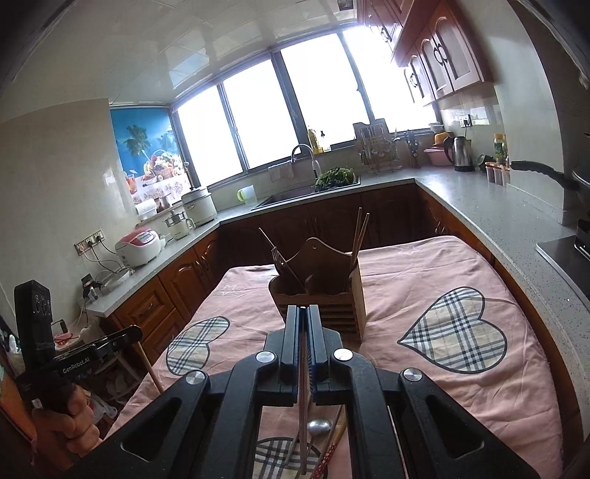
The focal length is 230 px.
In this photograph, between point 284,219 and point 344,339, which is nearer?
point 344,339

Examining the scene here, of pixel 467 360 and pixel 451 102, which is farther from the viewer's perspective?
pixel 451 102

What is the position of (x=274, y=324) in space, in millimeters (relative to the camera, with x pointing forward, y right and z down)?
(490, -56, 160)

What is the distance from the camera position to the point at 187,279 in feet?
4.284

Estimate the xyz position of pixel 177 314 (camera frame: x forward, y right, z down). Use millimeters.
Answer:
(1181, -727, 368)

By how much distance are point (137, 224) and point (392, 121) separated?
233.5 cm

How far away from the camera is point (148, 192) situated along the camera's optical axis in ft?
5.709

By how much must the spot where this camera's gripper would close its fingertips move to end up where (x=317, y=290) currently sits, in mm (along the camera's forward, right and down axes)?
(243, 28, 26)

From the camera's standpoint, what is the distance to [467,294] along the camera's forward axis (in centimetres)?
35.5

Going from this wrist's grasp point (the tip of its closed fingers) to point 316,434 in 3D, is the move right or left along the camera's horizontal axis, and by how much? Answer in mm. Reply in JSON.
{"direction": "right", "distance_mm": 21}

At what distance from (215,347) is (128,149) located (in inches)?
81.76

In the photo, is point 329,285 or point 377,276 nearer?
point 329,285

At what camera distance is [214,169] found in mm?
2293

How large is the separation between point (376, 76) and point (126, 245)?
2386 mm

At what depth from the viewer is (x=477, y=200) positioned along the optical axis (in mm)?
633

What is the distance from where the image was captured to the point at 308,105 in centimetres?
179.5

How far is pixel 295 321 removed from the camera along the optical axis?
0.105 meters

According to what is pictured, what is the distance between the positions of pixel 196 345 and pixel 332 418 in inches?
14.64

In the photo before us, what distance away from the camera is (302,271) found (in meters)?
0.417

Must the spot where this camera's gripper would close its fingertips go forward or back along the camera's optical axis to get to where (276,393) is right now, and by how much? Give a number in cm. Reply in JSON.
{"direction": "back", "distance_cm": 6.2}

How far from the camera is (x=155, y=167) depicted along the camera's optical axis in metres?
1.817

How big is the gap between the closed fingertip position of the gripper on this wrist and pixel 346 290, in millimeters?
236

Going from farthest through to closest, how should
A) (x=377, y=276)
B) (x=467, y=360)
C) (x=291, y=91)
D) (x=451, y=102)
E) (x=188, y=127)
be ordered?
1. (x=188, y=127)
2. (x=291, y=91)
3. (x=451, y=102)
4. (x=377, y=276)
5. (x=467, y=360)

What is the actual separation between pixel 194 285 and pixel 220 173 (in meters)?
1.461

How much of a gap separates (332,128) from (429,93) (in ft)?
3.246

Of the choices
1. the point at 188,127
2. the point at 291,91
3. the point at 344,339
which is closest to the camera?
the point at 344,339

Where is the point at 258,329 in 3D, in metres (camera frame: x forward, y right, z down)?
(0.484, -0.093, 0.173)
